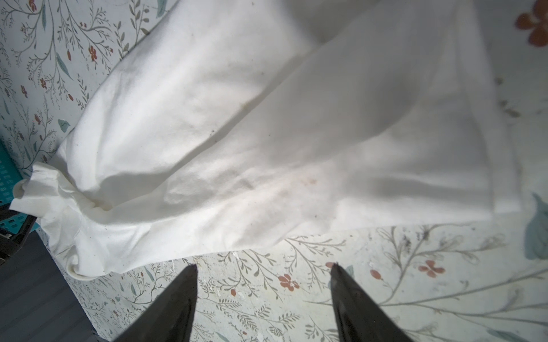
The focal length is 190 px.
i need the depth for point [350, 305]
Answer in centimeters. 7.3 cm
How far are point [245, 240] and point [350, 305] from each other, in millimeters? 96 mm
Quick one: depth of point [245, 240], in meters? 0.156 m
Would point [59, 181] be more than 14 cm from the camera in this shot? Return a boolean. True
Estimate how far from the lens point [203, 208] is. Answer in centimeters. 16.3 cm
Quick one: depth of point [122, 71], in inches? 6.4 in
